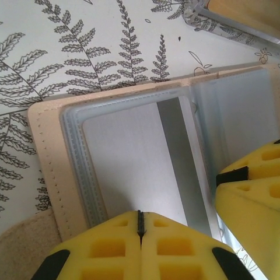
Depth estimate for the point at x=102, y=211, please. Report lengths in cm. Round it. The camera is 9 centimeters from the point at x=102, y=211.
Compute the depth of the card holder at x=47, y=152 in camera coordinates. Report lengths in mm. It's about 88 millimeters away.
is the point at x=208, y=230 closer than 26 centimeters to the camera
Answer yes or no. Yes.
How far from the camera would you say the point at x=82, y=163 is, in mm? 91 millimeters or so.
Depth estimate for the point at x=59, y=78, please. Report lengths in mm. Estimated at 93 millimeters.
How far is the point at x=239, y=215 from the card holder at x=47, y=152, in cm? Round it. Close to 8 centimeters.
